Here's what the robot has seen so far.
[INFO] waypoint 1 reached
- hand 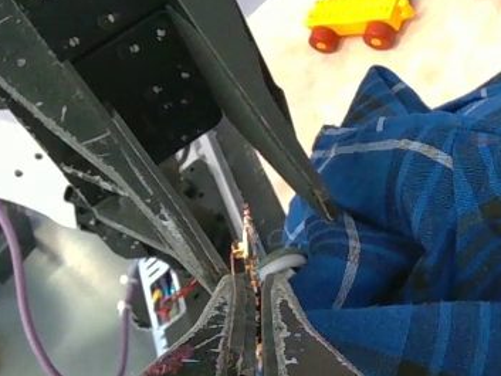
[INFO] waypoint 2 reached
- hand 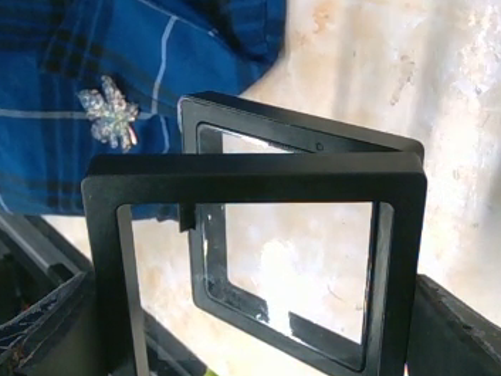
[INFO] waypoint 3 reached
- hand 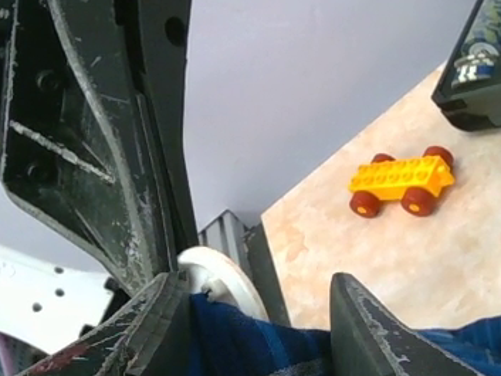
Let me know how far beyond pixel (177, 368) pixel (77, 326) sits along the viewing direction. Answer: 33.9 centimeters
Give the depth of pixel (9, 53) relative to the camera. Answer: 18.8 centimeters
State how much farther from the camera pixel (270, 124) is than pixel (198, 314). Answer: 61.6 centimeters
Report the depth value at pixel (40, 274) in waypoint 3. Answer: 47.0 centimeters
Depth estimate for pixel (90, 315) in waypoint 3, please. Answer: 46.3 centimeters
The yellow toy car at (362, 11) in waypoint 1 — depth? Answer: 55.7 centimeters
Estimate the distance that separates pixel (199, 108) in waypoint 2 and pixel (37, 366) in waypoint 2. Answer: 8.7 centimeters
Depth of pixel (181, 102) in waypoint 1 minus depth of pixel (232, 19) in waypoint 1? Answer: 4.6 centimeters
